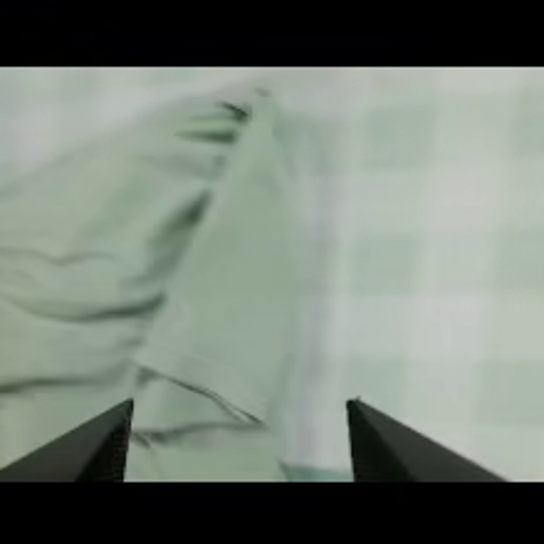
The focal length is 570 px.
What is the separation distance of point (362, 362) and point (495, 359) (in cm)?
7.8

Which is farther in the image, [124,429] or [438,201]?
[438,201]

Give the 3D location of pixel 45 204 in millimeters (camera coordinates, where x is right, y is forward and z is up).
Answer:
(-182, 450, 55)

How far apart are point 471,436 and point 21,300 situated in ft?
1.14

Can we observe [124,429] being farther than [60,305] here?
No

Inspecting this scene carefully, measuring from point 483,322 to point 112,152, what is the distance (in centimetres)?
28.7

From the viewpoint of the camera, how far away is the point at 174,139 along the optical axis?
0.41m

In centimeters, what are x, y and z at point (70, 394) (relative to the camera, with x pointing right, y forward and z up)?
(-16.2, 44.2, -9.8)

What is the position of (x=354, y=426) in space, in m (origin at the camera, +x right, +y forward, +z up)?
(0.027, 0.185, -0.051)

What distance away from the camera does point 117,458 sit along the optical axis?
0.17m

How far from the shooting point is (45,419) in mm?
447

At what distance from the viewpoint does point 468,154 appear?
1.107ft

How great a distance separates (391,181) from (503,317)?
0.338 ft

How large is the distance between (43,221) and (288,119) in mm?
214

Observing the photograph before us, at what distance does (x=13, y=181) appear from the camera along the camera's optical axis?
0.47 m

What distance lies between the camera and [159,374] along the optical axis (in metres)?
0.41

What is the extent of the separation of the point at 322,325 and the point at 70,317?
20.2 cm

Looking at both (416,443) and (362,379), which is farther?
(362,379)

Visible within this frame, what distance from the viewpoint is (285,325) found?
38.5 cm

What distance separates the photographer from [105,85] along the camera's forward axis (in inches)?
17.27

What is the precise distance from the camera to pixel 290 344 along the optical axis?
384 mm
